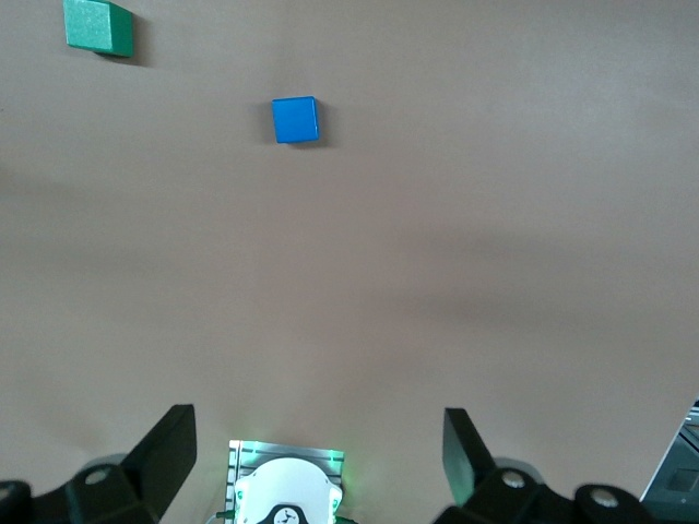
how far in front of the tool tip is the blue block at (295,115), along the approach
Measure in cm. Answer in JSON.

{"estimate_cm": 35.5}

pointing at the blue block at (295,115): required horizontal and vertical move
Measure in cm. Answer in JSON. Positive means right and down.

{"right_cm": -5.2, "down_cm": -19.4}

